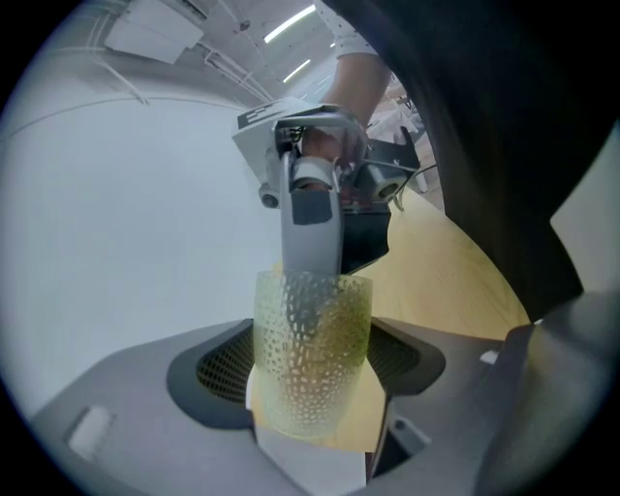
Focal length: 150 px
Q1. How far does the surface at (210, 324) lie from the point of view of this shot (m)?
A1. Around 0.350m

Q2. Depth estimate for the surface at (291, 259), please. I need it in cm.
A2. Around 7.6cm

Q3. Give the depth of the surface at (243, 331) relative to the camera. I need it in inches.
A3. Around 2.5in

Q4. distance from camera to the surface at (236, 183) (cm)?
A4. Around 79.2cm

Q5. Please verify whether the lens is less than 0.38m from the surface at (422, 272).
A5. Yes

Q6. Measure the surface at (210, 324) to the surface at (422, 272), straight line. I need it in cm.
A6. Around 54.1cm

